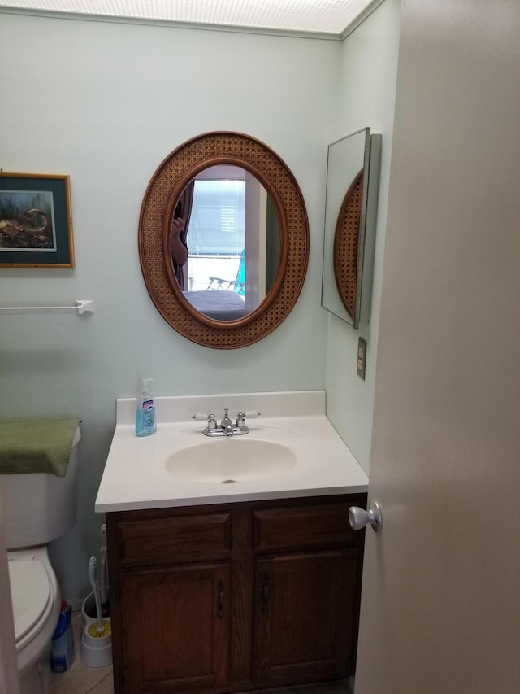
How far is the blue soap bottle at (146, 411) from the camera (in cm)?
187.4
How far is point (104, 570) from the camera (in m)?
2.002
